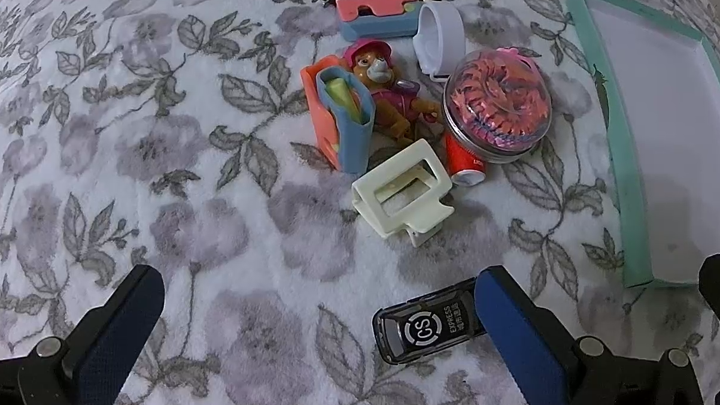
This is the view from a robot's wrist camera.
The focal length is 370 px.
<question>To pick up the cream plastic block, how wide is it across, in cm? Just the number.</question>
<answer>5.3</answer>
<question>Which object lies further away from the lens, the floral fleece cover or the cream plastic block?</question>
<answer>floral fleece cover</answer>
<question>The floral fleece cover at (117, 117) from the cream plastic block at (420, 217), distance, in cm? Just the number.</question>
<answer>24.5</answer>
